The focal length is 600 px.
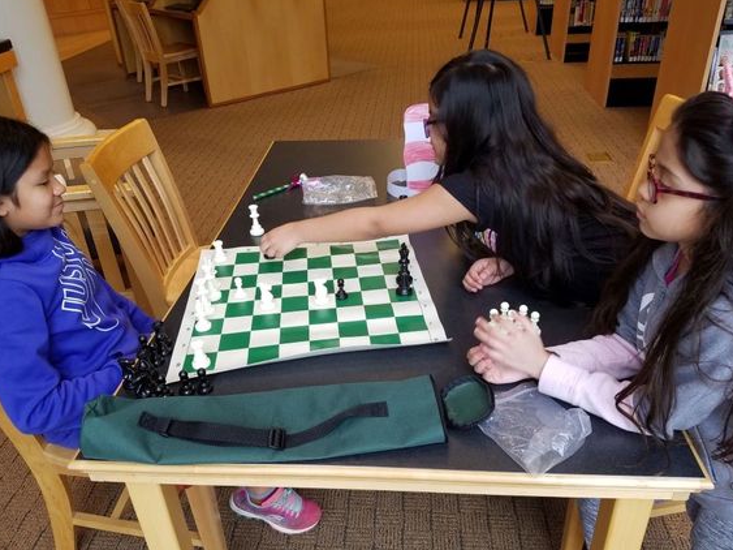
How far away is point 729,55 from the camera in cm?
311

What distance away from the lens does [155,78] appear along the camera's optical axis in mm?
5696

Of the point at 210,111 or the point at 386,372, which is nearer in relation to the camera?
the point at 386,372

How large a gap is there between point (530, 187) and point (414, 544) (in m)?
0.92

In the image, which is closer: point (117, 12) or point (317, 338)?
point (317, 338)

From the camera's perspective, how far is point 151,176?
1.70 meters

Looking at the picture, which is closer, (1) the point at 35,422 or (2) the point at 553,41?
(1) the point at 35,422

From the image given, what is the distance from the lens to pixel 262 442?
0.79 metres

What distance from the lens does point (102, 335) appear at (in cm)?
129

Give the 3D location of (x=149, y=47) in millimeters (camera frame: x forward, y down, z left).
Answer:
(5081, -1911, 1830)

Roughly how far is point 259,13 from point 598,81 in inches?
107

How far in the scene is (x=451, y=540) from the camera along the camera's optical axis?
1.50m

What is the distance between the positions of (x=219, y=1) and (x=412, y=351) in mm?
4498

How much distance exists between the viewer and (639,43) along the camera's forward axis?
14.6 ft

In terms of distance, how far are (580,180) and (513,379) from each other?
1.75ft

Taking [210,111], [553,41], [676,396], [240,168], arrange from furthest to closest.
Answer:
[553,41] > [210,111] > [240,168] > [676,396]

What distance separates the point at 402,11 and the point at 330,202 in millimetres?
8105

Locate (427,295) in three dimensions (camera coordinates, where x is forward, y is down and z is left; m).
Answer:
(1.15, 0.04, -0.12)

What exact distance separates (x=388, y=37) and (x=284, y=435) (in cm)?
710

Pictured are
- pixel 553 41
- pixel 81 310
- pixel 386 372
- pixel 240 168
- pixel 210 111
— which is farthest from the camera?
pixel 553 41

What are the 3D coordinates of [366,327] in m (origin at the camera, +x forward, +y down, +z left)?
(1.06, 0.09, 0.00)

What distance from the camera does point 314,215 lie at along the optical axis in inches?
59.4

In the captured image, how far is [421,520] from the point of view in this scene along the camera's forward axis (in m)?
1.56
